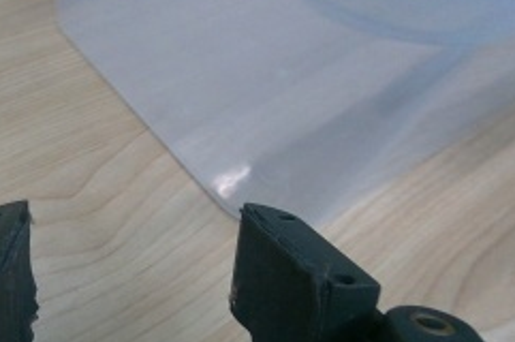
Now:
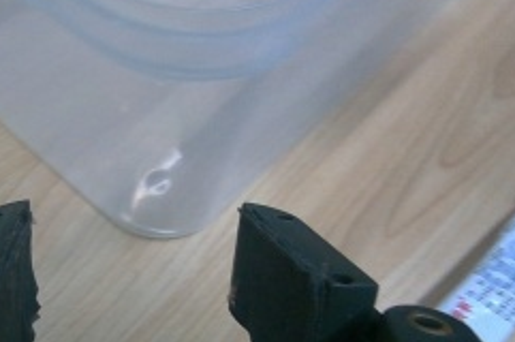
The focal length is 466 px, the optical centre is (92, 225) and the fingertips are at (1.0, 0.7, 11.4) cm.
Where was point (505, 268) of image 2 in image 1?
out of view
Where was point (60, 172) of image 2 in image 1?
[167, 144]
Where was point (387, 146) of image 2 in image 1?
out of view
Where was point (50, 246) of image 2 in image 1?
[147, 217]
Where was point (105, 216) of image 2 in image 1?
[210, 197]
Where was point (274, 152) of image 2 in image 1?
[398, 166]
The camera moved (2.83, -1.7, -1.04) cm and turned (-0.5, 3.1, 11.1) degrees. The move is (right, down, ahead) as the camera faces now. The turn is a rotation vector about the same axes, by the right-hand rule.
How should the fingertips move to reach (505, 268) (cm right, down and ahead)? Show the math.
Match in image 1: out of view, so can't triangulate
Estimated depth ≈ 16.4 cm
Right of the camera ≈ 14.7 cm
Down from the camera ≈ 1.5 cm
From the fingertips = (right, down, depth) - fingertips = (14.7, 1.5, 16.4) - (1.0, 0.7, 11.4) = (13.7, 0.8, 5.0) cm
Between the fingers? no
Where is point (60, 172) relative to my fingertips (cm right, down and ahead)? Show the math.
Match in image 1: (167, 144)
Lens distortion: small
Corrected for the turn = (167, 144) rotated by (0.5, -3.1, -11.1) degrees = (124, 130)
Parallax in x = 124 - 60 = 64 px
Pixels from centre = 124 - 92 = 32 px
Depth = (focal length × move right - pixels from centre × move ahead) / parallax = (466 × 2.83 - 32 × (-1.04)) / 64 = (1318.78 - (-33.28)) / 64 = 1352.06 / 64 = 21.1 cm
Right of the camera = (x - centre x) × depth / focal length = (60 - 92) × 21.1 / 466 = -1.4 cm
Down from the camera = (y - centre y) × depth / focal length = (172 - 225) × 21.1 / 466 = -2.4 cm
From the fingertips = (right, down, depth) - fingertips = (-1.4, -2.4, 21.1) - (1.0, 0.7, 11.4) = (-2.4, -3.1, 9.7) cm
Between the fingers? no
